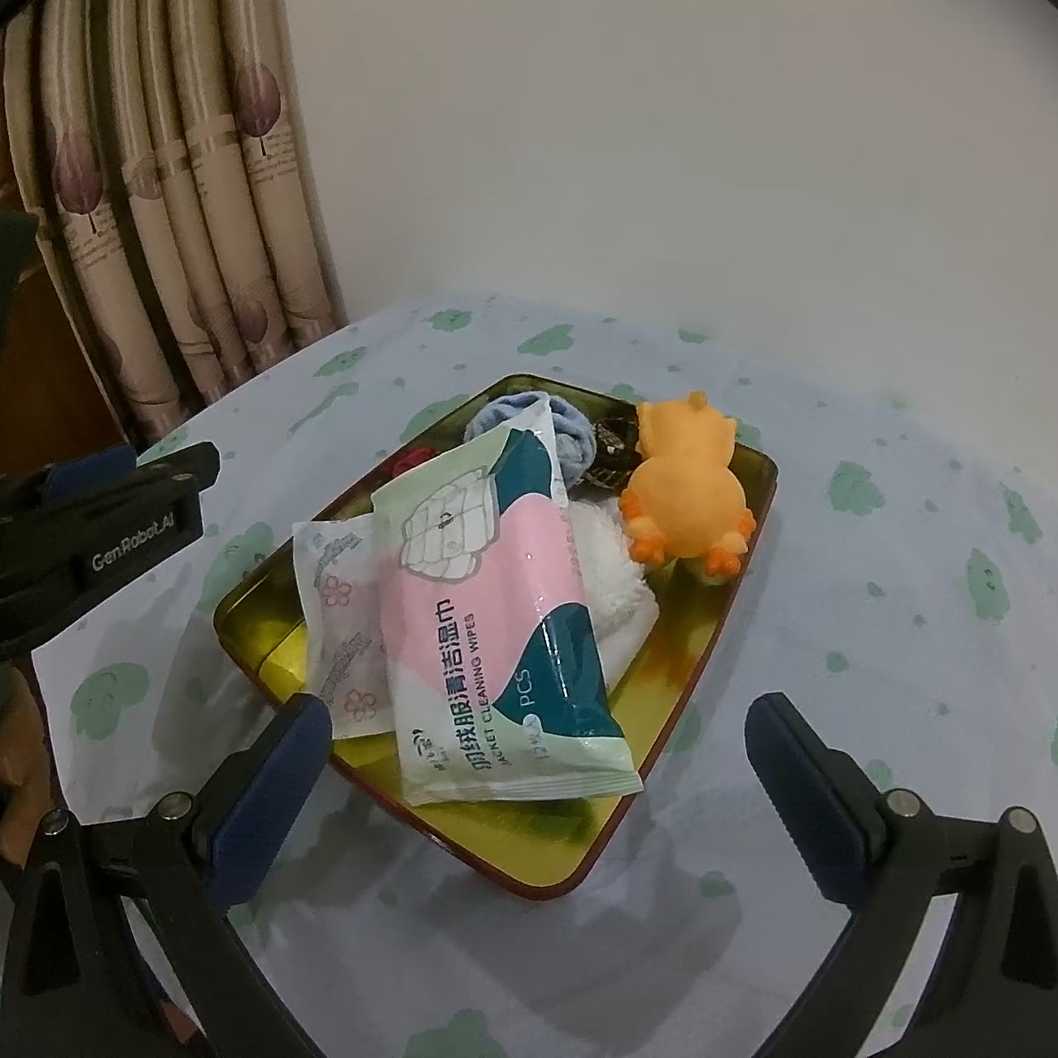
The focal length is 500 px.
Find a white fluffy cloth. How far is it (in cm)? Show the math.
Position in the image: (615, 570)
Edge pixels: (597, 502), (635, 656)
Apparent size = √((635 − 597)² + (656 − 502)²) = 159 px
Actual size ≈ 6.6 cm
Depth = focal length × actual size ÷ apparent size = 500 × 6.6 ÷ 159 = 20.8 cm
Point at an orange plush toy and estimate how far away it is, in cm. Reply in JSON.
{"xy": [688, 497], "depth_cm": 19.4}
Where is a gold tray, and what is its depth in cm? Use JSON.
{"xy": [257, 619], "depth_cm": 19.9}
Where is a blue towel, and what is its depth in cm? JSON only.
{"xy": [574, 432], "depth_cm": 22.0}
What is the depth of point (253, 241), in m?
0.57
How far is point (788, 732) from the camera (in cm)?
8.4
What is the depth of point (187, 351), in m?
0.57
